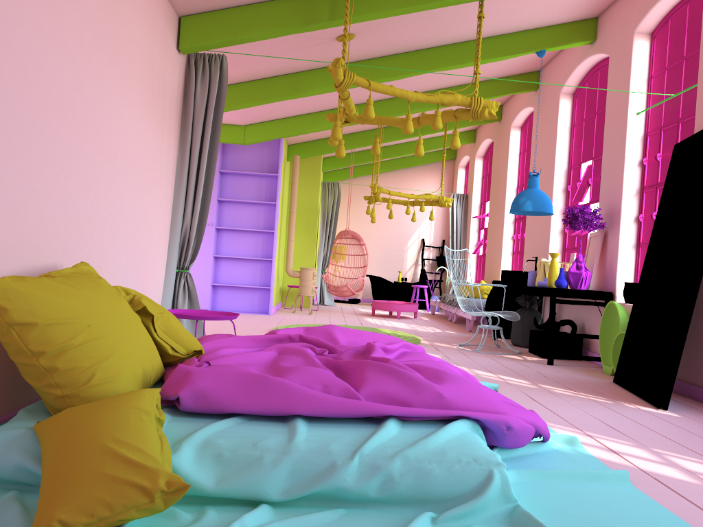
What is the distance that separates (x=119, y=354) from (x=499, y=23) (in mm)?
6068

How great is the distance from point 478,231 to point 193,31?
30.5 feet

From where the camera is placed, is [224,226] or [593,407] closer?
[593,407]

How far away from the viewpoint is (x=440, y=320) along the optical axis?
11566 millimetres

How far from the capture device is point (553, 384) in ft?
17.2

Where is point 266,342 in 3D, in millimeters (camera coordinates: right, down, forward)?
(-507, 425, 3614)

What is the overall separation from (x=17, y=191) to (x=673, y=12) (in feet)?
20.3

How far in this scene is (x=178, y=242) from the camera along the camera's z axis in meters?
5.43

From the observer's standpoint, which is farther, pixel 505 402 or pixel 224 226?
pixel 224 226

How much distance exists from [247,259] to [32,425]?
803 cm

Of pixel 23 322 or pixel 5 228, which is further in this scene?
pixel 5 228

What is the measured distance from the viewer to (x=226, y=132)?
9.25 metres

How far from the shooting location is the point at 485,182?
1327cm

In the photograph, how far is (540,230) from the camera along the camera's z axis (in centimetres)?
891

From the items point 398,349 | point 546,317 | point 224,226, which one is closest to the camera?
point 398,349

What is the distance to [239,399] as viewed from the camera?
8.24 feet

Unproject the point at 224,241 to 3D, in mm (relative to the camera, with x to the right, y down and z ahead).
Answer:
(-2140, -496, 10284)

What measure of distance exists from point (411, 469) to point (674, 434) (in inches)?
90.7

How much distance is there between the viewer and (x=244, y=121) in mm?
9003

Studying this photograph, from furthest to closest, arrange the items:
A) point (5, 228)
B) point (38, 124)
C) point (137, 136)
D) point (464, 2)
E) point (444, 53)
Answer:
1. point (444, 53)
2. point (464, 2)
3. point (137, 136)
4. point (38, 124)
5. point (5, 228)

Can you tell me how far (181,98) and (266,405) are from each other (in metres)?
3.85

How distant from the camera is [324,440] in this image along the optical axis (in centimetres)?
236

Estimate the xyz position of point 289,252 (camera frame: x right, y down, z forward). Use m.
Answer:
(-1.11, -0.33, 10.84)
